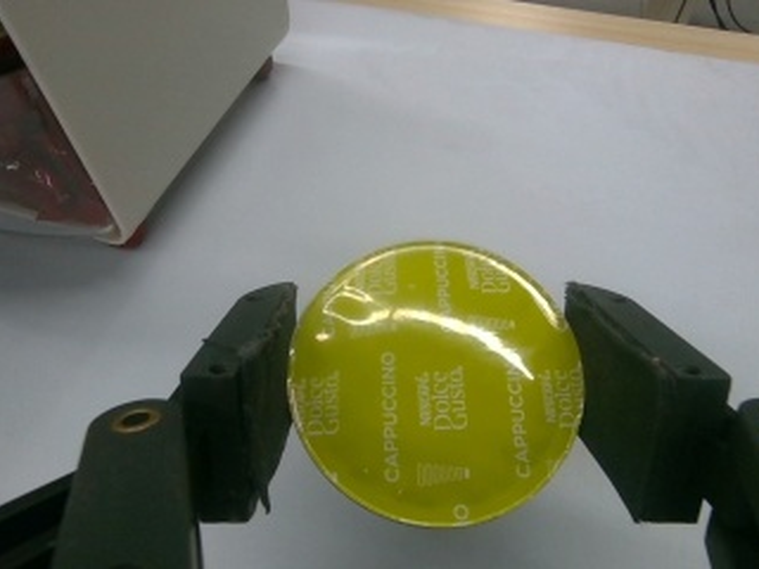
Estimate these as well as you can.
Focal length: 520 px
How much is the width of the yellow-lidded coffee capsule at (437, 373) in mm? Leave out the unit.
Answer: 50
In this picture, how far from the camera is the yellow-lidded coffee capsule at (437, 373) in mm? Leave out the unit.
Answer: 87
